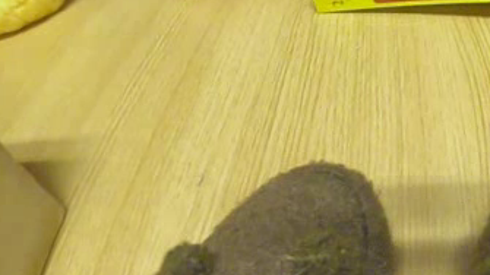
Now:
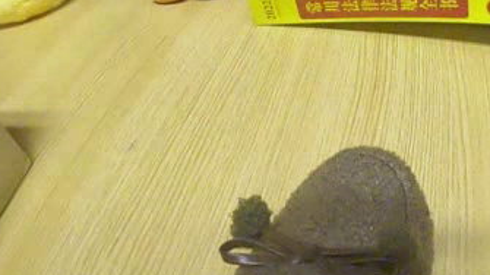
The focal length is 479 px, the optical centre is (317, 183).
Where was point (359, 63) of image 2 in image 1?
[461, 53]
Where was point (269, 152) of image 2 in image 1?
[396, 170]
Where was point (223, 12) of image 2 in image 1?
[269, 1]
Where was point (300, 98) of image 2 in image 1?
[410, 99]
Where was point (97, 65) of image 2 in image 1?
[125, 73]
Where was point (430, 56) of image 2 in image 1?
out of view
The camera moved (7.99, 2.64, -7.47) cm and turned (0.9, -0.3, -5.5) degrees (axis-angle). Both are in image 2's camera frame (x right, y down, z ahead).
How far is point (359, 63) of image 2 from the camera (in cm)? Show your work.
Match in image 1: (461, 53)
Lens distortion: too large to triangulate
Depth: about 40.1 cm
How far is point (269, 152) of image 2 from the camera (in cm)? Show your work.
Match in image 1: (396, 170)
Lens distortion: small
With the camera's turn undone = (396, 170) rotated by (-0.9, 0.3, 5.5) degrees = (399, 185)
Shift in x = 399 - 269 = 130 px
Pixels from centre = 399 - 317 = 82 px
Depth = (focal length * move right - pixels from centre * move ahead) / shift = (479 * 7.99 - 82 * (-7.47)) / 130 = (3827.21 - (-612.54)) / 130 = 4439.75 / 130 = 34.2 cm
